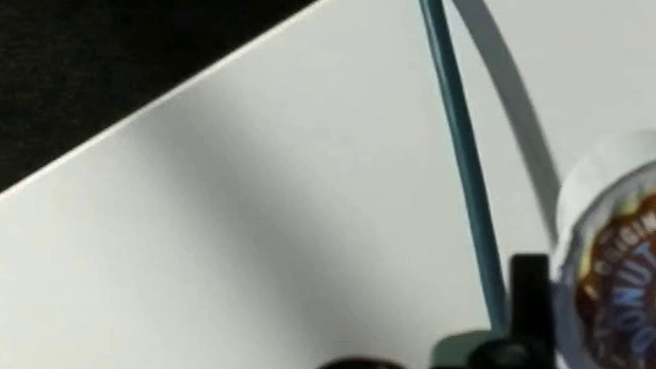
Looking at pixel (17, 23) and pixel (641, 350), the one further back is pixel (17, 23).
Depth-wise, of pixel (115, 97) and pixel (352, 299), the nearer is pixel (352, 299).
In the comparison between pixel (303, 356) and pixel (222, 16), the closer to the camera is pixel (303, 356).
